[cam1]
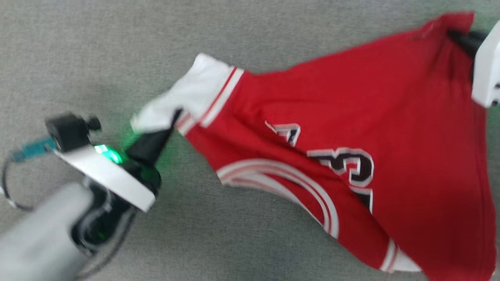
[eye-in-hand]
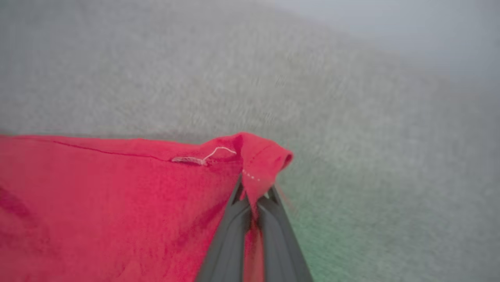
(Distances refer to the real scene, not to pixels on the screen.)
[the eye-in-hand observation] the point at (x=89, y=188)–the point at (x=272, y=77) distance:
16.9 cm
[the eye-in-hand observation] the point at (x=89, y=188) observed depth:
14.4 cm
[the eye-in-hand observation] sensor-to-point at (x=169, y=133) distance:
15.1 cm
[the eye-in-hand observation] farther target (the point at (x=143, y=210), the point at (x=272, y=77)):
The point at (x=272, y=77)
